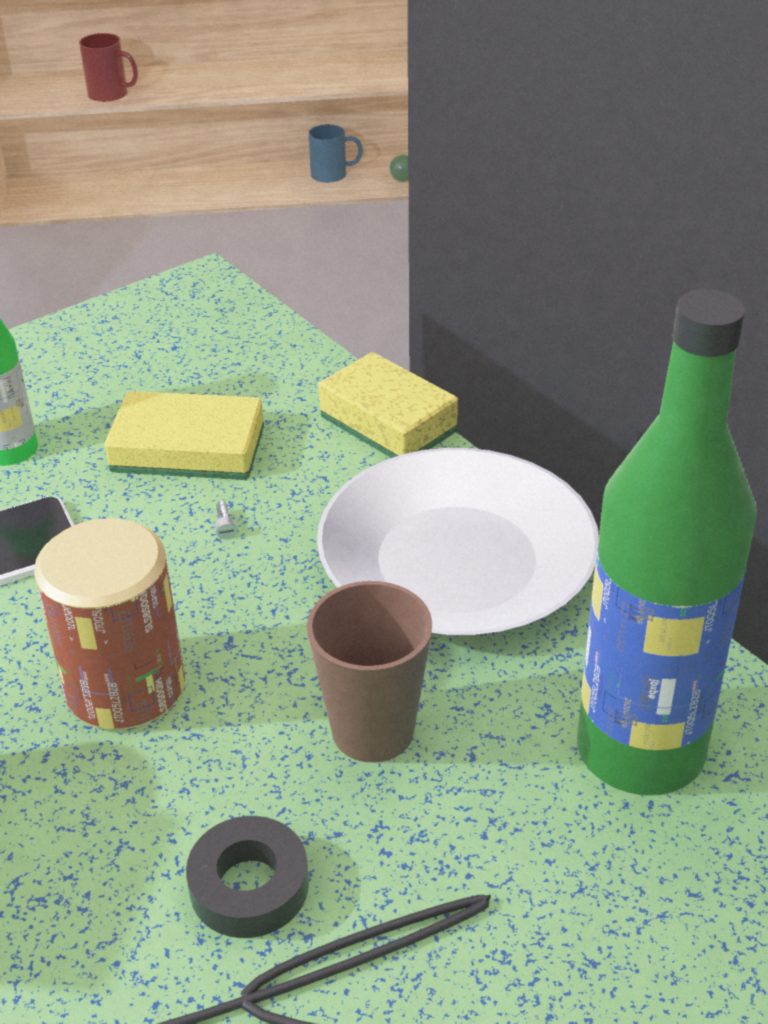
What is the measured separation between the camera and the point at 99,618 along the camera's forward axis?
2.530 ft

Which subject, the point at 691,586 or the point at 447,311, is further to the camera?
the point at 447,311

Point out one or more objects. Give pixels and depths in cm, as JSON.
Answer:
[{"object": "bottle", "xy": [669, 569], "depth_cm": 68.1}, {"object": "sponge", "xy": [185, 435], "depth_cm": 101.3}]

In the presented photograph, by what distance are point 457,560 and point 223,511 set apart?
16.8cm

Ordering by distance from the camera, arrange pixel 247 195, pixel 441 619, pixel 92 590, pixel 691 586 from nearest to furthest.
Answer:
pixel 691 586
pixel 92 590
pixel 441 619
pixel 247 195

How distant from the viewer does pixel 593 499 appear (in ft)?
4.42

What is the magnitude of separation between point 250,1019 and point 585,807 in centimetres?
22.1

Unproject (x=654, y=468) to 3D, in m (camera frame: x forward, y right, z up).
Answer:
(0.669, 0.130, 0.021)

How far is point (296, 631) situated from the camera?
897 millimetres

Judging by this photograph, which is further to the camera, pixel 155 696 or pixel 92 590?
pixel 155 696

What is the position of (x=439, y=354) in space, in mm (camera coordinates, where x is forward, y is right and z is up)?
(1467, 58, 166)

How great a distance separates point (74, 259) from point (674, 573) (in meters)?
2.25

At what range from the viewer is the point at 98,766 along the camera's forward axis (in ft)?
2.68

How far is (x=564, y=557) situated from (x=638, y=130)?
14.95 inches

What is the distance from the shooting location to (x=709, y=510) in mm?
667

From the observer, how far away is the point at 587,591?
92.1 cm

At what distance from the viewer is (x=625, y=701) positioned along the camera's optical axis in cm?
75.0

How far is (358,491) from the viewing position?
97.1 cm
